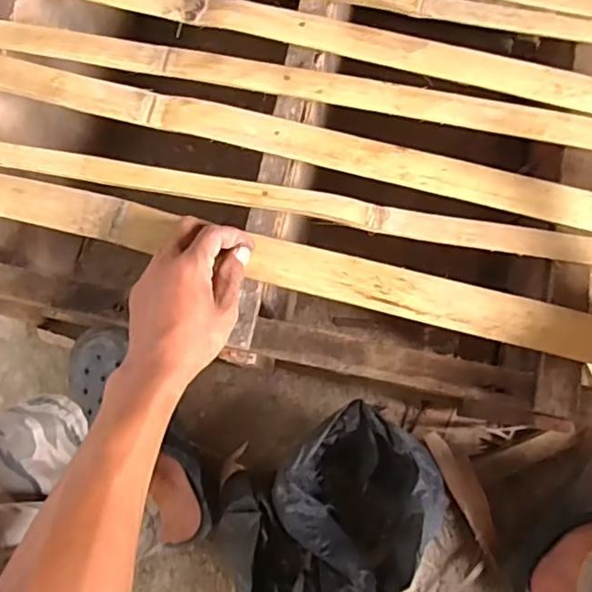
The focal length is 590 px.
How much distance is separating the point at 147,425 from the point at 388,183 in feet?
0.92

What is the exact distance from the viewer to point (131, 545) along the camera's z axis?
33.4 centimetres

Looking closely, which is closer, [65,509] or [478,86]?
[65,509]

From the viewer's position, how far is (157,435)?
38.5cm

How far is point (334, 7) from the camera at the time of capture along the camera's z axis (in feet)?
1.79

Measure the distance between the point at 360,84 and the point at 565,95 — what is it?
177 millimetres

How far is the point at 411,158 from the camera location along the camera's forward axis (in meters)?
0.50

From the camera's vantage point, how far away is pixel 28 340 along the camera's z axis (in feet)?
2.50

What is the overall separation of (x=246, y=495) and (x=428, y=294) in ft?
1.06

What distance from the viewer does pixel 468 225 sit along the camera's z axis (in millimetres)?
488

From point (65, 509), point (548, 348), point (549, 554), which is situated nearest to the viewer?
point (65, 509)

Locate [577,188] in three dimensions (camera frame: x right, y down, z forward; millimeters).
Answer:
(233, -89, 492)

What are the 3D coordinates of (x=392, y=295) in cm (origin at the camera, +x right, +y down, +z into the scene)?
(7.8, -0.1, 48.0)

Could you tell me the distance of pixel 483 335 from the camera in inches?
18.72

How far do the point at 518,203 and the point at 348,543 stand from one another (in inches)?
16.02

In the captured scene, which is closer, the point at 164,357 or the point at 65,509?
the point at 65,509

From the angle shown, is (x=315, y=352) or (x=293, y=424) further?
(x=293, y=424)

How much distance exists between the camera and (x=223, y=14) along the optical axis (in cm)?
53.6

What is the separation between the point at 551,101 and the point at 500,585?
54.2 cm

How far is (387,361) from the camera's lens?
48.8 centimetres

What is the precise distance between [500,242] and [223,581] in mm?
510

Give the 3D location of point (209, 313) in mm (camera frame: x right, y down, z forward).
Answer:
(-63, 12, 422)

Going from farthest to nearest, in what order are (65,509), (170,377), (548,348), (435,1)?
(435,1) > (548,348) > (170,377) > (65,509)
